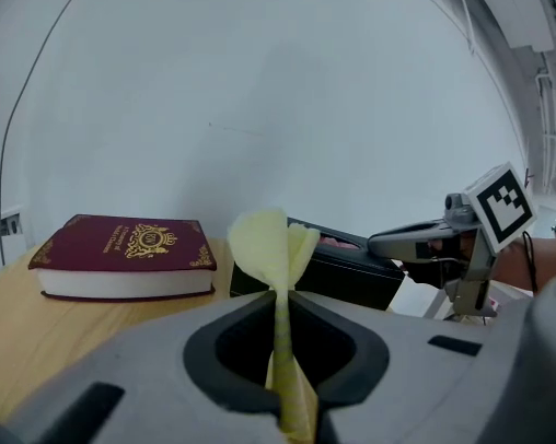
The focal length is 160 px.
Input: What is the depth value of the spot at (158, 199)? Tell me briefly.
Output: From where the picture was taken, the spot at (158, 199) is about 36.5 cm away.
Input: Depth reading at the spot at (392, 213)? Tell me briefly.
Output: Seen from the camera, the spot at (392, 213) lies at a depth of 49.0 cm.
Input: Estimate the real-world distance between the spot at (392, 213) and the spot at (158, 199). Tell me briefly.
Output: Straight-line distance, the spot at (392, 213) to the spot at (158, 199): 70.1 cm.
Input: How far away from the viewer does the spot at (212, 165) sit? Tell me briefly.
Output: Looking through the camera, the spot at (212, 165) is about 37.2 cm away.
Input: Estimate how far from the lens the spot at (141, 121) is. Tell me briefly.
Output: Looking through the camera, the spot at (141, 121) is about 30.3 cm away.
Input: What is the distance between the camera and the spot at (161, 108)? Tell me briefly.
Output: The estimated depth of the spot at (161, 108) from the camera is 30.3 cm.
